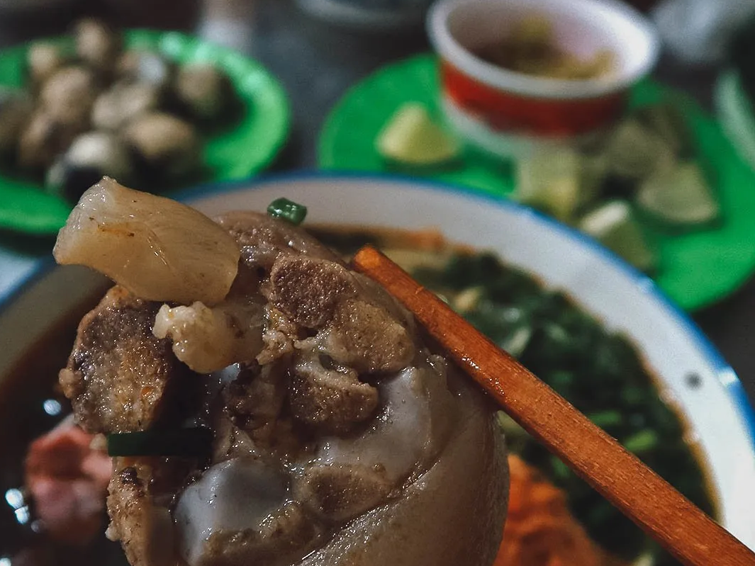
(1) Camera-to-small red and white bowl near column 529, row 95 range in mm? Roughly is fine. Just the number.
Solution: 482
